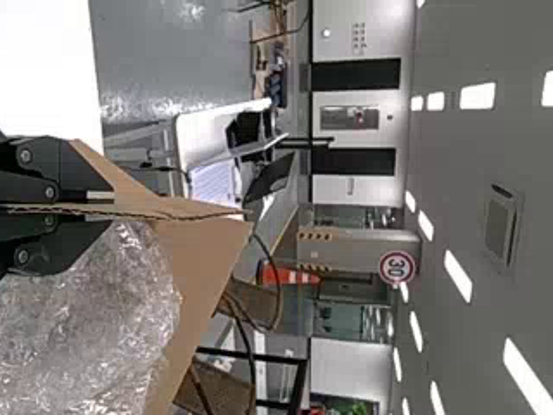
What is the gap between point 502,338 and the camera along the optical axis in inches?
150.48

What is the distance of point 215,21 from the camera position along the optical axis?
3.317m

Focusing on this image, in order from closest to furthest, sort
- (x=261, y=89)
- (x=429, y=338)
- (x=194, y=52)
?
(x=194, y=52), (x=261, y=89), (x=429, y=338)

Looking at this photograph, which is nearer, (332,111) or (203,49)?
(203,49)

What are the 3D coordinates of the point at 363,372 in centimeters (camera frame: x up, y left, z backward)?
(-479.7, -252.2, -1093.1)

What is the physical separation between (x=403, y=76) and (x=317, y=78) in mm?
2096

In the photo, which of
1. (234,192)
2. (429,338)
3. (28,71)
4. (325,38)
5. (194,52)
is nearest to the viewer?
(28,71)

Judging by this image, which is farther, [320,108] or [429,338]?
[320,108]

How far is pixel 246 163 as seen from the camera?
1.632 meters

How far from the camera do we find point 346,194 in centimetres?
1014.1

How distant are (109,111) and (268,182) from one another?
1031mm

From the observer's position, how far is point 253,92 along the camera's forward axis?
4327mm

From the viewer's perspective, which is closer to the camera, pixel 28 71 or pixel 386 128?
pixel 28 71

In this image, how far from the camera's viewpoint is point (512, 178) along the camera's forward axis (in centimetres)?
367.1

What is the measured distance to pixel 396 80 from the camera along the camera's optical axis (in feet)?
30.164

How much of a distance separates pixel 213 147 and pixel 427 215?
659.2 cm

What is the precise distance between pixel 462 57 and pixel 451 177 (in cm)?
167.1

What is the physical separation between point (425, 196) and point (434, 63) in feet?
7.967

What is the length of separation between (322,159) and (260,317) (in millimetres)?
8109

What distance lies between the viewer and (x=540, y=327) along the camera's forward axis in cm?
312.6

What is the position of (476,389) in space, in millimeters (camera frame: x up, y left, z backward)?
(-2169, -2366, -4501)

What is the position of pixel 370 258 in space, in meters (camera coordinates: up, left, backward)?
(-1.049, -1.929, -7.773)

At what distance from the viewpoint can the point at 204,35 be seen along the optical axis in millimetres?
3128
